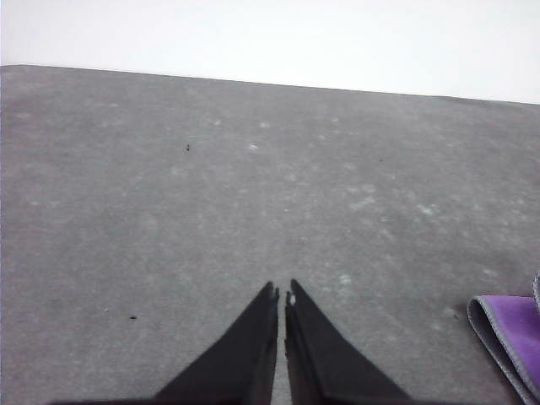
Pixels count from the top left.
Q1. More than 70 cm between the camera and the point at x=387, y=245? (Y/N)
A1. N

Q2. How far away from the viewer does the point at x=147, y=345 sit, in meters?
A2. About 0.233 m from the camera.

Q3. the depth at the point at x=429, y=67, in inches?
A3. Close to 28.8 in.

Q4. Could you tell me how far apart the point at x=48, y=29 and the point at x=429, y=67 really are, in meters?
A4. roughly 0.675 m

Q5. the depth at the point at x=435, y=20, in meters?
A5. Somewhere near 0.686 m.

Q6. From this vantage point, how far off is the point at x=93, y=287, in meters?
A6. Its depth is about 0.266 m.

